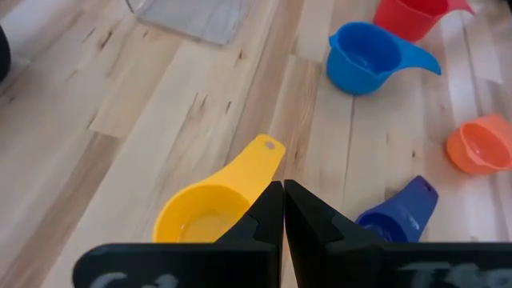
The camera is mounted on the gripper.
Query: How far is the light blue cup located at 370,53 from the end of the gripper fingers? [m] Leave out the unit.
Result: 0.292
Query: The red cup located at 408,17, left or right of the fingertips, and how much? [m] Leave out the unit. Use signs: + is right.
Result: 0.186
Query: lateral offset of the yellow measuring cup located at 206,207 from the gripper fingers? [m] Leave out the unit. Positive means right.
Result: -0.053
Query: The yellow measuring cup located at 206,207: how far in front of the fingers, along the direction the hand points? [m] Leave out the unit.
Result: 0.088
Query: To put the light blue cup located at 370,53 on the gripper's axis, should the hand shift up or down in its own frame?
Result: up
